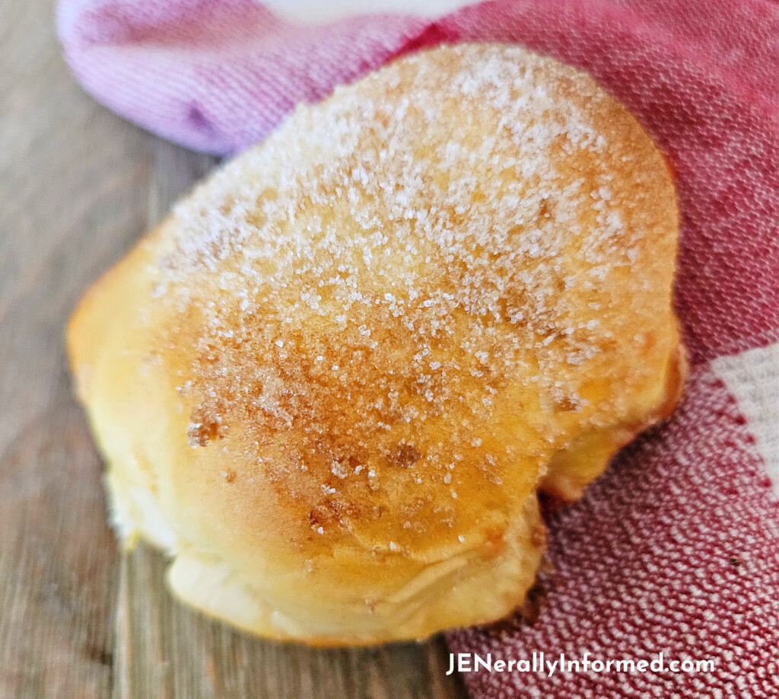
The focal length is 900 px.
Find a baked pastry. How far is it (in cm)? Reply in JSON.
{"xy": [386, 349], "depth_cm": 11.4}
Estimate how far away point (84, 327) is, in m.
0.141
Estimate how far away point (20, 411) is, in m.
0.155
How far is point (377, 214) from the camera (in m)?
0.120
